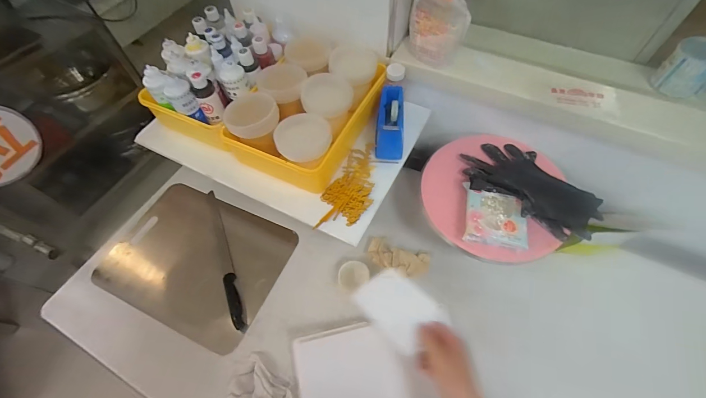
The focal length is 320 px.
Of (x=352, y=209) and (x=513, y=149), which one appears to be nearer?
(x=352, y=209)

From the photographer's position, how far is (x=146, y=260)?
76.9cm

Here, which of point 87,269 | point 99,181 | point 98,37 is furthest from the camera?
point 99,181

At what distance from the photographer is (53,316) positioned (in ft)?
2.267

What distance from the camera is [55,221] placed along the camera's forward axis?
1.500 metres

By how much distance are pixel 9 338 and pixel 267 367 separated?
1.581 metres

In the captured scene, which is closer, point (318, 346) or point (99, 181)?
point (318, 346)

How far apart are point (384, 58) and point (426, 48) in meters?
0.091

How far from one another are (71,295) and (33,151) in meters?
0.316

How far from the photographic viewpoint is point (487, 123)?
0.759 metres

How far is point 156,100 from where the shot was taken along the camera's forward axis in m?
0.666

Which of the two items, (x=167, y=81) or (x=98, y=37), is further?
(x=98, y=37)

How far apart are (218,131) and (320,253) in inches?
13.10

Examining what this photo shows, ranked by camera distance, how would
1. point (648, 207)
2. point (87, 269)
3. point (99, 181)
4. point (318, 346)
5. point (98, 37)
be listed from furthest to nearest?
point (99, 181)
point (98, 37)
point (648, 207)
point (87, 269)
point (318, 346)

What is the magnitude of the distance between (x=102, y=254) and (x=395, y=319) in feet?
2.317

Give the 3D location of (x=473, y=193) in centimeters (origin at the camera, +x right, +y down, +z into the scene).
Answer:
(23.1, -1.1, 61.7)

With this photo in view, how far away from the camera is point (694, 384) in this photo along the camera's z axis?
2.019 ft

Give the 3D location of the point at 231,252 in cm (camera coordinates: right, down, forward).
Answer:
(-28.2, 12.5, 75.1)

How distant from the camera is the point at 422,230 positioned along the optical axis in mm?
780

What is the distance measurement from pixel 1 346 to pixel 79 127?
99.5cm

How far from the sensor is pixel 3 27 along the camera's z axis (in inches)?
41.94

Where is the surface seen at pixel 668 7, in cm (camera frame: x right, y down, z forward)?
(56.1, -34.0, 57.4)

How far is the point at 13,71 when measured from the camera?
1.224m
